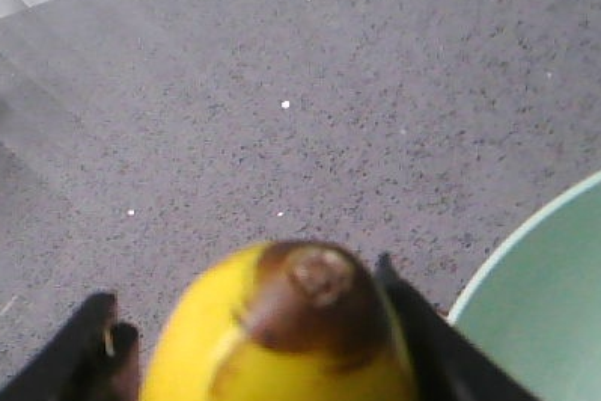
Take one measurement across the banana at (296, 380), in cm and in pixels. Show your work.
Actual size ~ 3.0 cm
Edges: (143, 380), (413, 380)
Apparent size = 413 - 143 = 270 px
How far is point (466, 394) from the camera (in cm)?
7.6
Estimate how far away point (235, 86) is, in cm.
59.8
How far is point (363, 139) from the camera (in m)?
0.467
